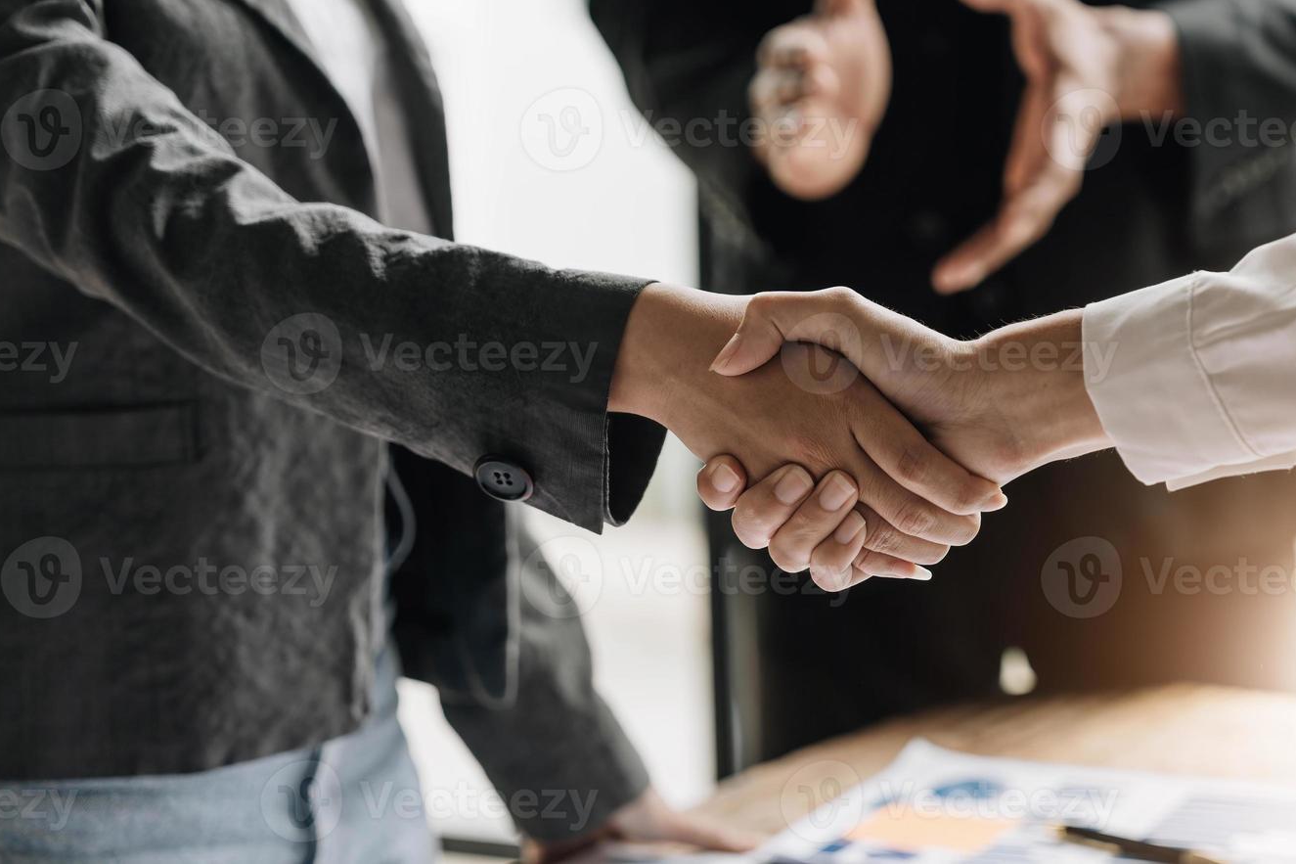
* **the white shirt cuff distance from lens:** 896 millimeters
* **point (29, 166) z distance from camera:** 874 millimeters
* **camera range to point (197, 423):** 957 millimeters
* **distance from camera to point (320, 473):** 1004 millimeters
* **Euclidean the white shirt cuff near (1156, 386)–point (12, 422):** 557 millimeters
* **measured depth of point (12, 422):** 934 millimeters
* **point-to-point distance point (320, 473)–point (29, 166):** 222 millimeters
